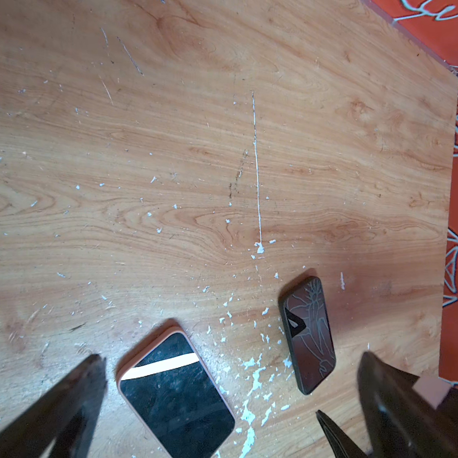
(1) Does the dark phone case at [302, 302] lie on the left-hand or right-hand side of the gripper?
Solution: Right
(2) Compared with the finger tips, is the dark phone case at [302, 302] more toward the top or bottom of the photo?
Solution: Top
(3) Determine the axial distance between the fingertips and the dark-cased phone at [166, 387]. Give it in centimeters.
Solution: About 9.8 cm
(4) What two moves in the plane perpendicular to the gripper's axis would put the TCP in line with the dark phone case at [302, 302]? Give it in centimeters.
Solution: 10.4 cm to the right, then 16.3 cm down
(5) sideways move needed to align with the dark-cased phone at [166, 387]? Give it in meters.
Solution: 0.059 m to the left
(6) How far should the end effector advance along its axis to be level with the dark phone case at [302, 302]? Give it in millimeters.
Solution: About 203 mm
